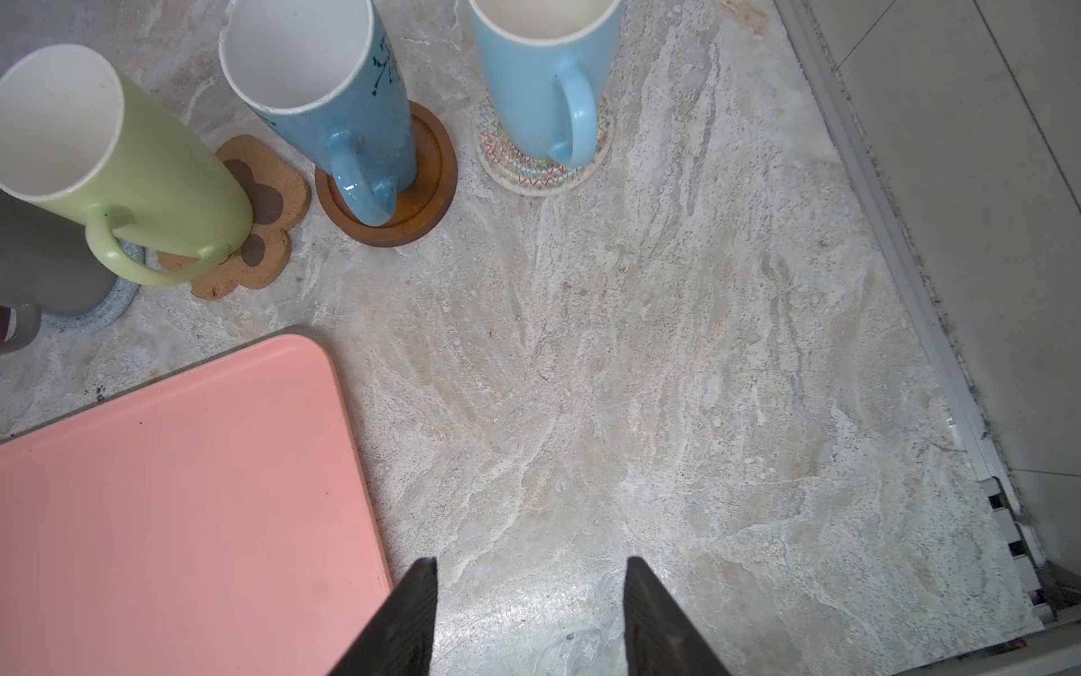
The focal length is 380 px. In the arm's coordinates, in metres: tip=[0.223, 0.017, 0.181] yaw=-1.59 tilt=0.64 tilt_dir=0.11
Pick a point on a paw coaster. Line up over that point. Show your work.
Paw coaster: pixel (279, 193)
Spot straight below the gripper: (540, 484)
Error right in the picture: about -0.202 m
Error up in the picture: about 0.209 m
Picture right, in the arm's axes = (cos(yaw), sin(yaw)) = (cos(-1.59), sin(-1.59)) = (-0.019, -1.000)
Picture up, in the arm's axes = (-sin(yaw), cos(yaw)) = (1.000, -0.019)
Move = error right * picture right + error up * picture up = -0.202 * (-0.019, -1.000) + 0.209 * (1.000, -0.019) = (0.213, 0.198) m
New position = tip + move = (0.223, 0.017) + (0.213, 0.198) = (0.436, 0.215) m
Length of the move = sqrt(0.213^2 + 0.198^2) = 0.291 m
Lined up before moving (within 0.02 m)? 0.291 >= 0.02, so no
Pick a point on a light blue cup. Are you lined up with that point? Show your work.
Light blue cup: pixel (309, 66)
Spot straight below the gripper: (540, 484)
Error right in the picture: about -0.133 m
Error up in the picture: about 0.238 m
Picture right, in the arm's axes = (cos(yaw), sin(yaw)) = (cos(-1.59), sin(-1.59)) = (-0.019, -1.000)
Picture up, in the arm's axes = (-sin(yaw), cos(yaw)) = (1.000, -0.019)
Move = error right * picture right + error up * picture up = -0.133 * (-0.019, -1.000) + 0.238 * (1.000, -0.019) = (0.241, 0.128) m
New position = tip + move = (0.223, 0.017) + (0.241, 0.128) = (0.464, 0.145) m
Length of the move = sqrt(0.241^2 + 0.128^2) = 0.273 m
Lined up (within 0.02 m)? 0.273 >= 0.02, so no
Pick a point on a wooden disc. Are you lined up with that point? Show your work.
Wooden disc: pixel (422, 205)
Spot straight below the gripper: (540, 484)
Error right in the picture: about -0.086 m
Error up in the picture: about 0.191 m
Picture right, in the arm's axes = (cos(yaw), sin(yaw)) = (cos(-1.59), sin(-1.59)) = (-0.019, -1.000)
Picture up, in the arm's axes = (-sin(yaw), cos(yaw)) = (1.000, -0.019)
Move = error right * picture right + error up * picture up = -0.086 * (-0.019, -1.000) + 0.191 * (1.000, -0.019) = (0.193, 0.082) m
New position = tip + move = (0.223, 0.017) + (0.193, 0.082) = (0.416, 0.099) m
Length of the move = sqrt(0.193^2 + 0.082^2) = 0.210 m
Lined up (within 0.02 m)? 0.210 >= 0.02, so no
